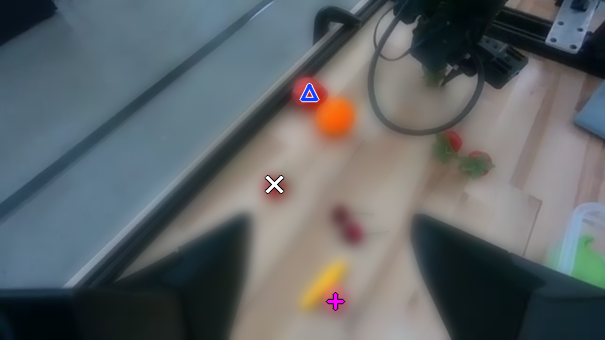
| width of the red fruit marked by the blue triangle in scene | 4.5 centimeters |
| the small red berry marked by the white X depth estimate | 37.5 centimeters |
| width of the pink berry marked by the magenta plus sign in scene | 2.6 centimeters |
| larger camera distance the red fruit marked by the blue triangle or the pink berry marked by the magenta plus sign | the red fruit |
